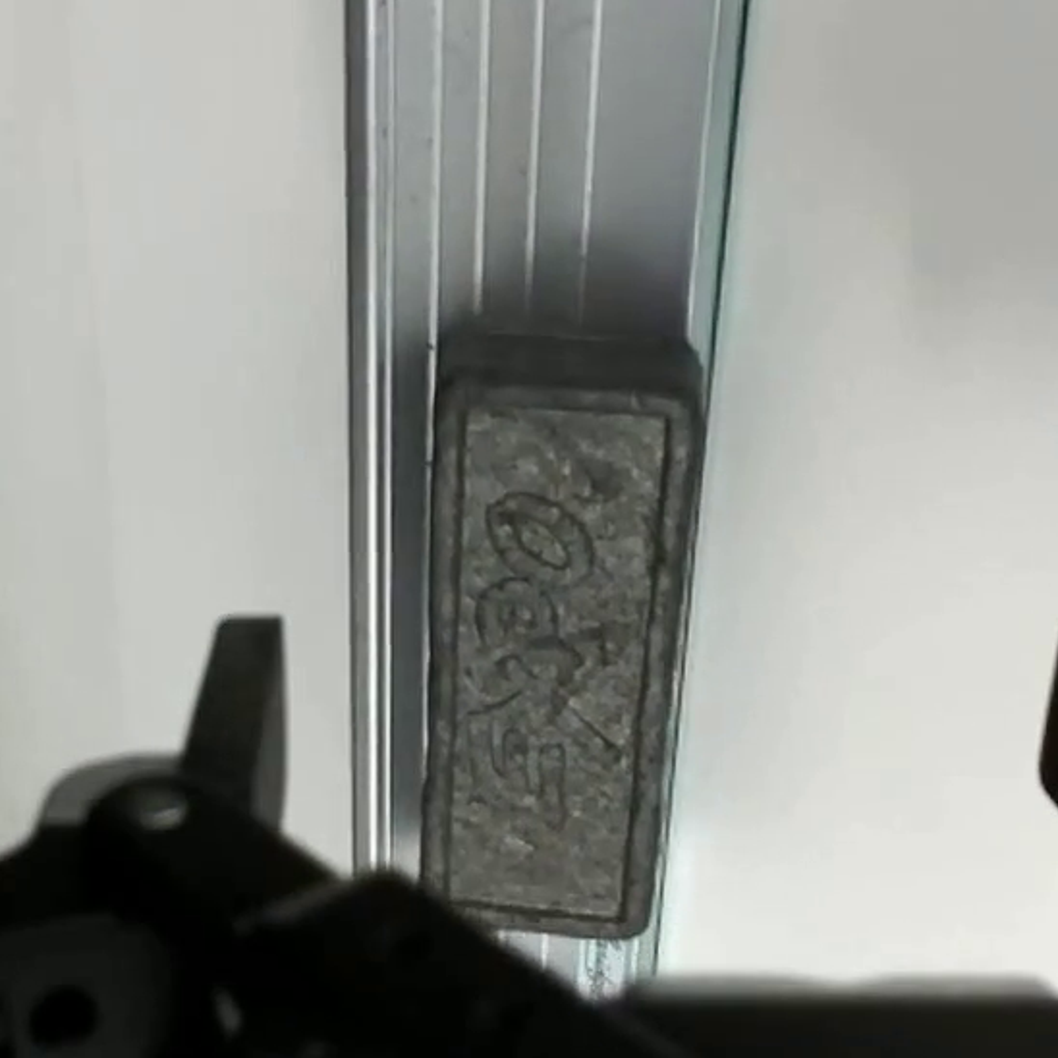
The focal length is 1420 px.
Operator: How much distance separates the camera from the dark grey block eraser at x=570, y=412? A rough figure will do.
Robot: approx. 10 in
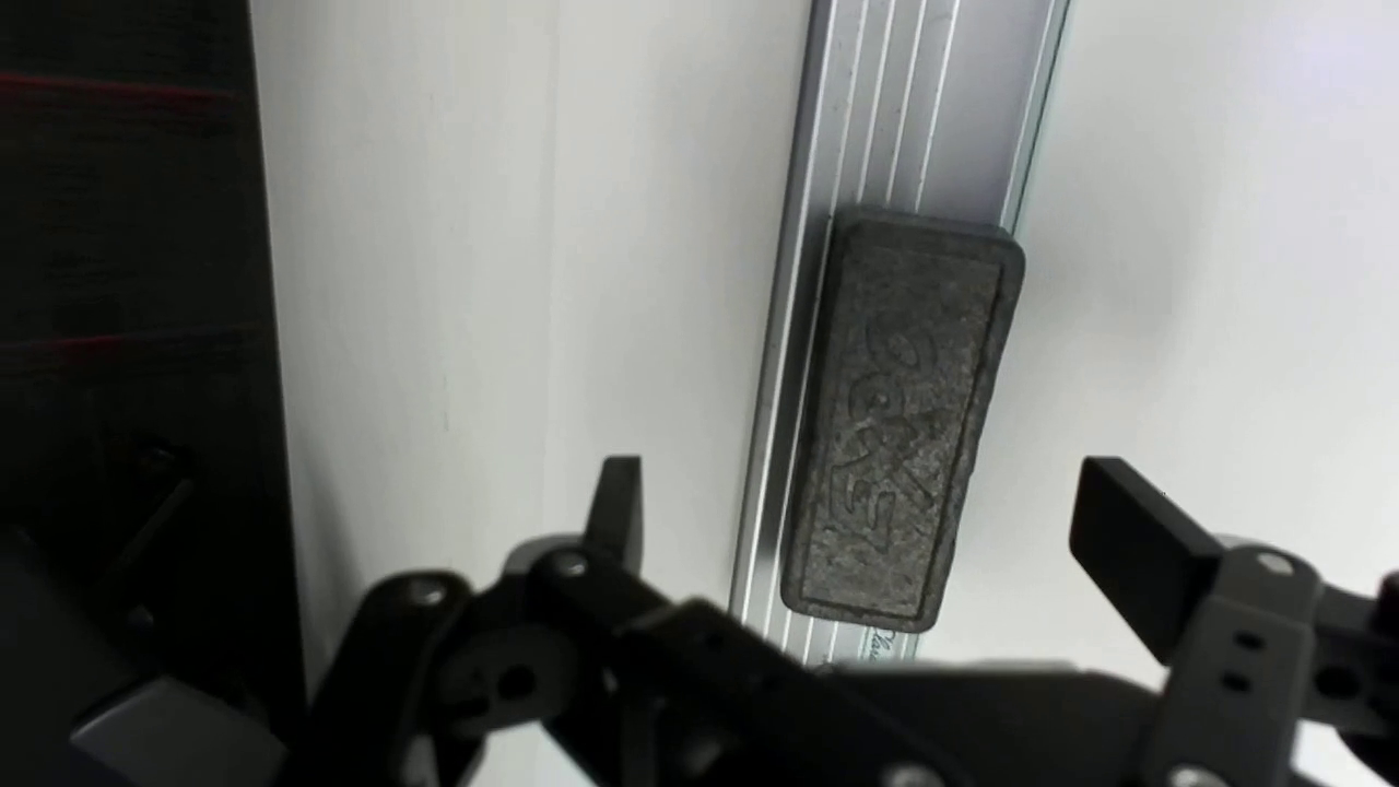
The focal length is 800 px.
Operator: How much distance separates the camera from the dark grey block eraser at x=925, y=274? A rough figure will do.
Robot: approx. 8 in
